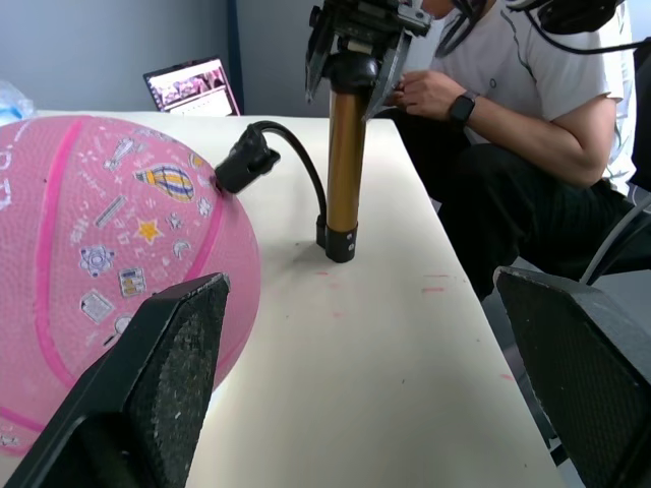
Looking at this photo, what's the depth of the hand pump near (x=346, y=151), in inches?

11.5 inches

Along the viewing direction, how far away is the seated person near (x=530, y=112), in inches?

34.0 inches

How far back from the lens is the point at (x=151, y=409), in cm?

6.1 centimeters

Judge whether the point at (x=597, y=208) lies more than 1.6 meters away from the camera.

nope

